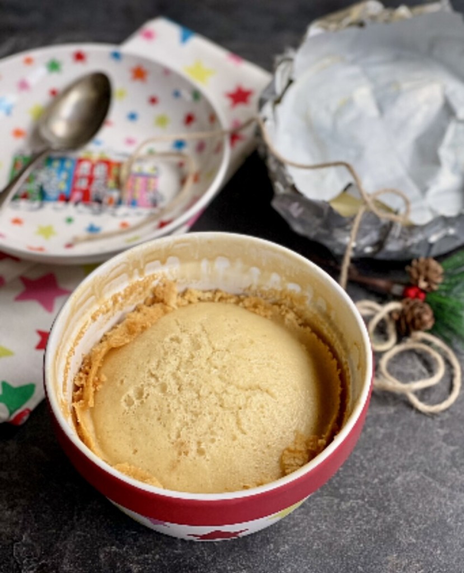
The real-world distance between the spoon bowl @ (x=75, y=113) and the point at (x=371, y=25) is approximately nineteen centimetres.
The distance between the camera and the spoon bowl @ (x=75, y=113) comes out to sixty-four centimetres.
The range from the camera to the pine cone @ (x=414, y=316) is fifty-five centimetres.
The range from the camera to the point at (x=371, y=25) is sixty-three centimetres.
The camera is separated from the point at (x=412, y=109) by sixty-one centimetres.
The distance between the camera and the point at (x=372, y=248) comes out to fifty-seven centimetres.
